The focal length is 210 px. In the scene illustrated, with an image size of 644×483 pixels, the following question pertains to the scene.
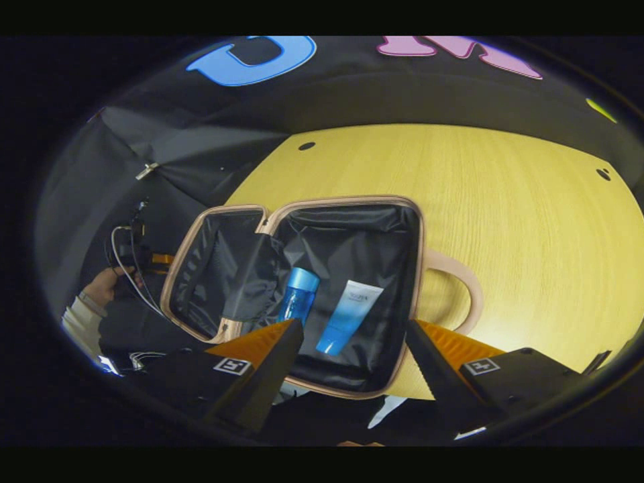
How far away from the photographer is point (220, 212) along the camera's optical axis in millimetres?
358

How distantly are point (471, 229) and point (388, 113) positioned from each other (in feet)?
1.49

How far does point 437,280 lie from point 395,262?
0.223ft

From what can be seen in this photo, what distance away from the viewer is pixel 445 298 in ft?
0.74

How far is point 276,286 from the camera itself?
0.963ft

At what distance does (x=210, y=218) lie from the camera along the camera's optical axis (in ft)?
1.20

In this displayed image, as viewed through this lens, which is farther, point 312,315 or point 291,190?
point 291,190

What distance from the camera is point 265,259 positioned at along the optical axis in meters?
0.28

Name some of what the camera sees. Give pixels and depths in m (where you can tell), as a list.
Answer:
- bottle (298,296): 0.261 m
- suitcase (348,296)
- tabletop (522,228)

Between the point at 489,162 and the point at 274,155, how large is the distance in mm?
663

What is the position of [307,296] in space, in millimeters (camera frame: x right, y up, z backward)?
(-21, -84, -266)

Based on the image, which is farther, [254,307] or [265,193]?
[265,193]

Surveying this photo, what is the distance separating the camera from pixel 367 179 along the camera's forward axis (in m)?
0.41

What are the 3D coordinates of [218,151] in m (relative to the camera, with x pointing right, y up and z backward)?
(-0.360, 0.349, -0.534)

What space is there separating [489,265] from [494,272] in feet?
0.05

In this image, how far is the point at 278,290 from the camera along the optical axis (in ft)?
0.96

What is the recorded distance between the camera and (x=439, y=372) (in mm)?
66

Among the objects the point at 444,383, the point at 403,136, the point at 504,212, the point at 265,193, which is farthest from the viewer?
the point at 265,193
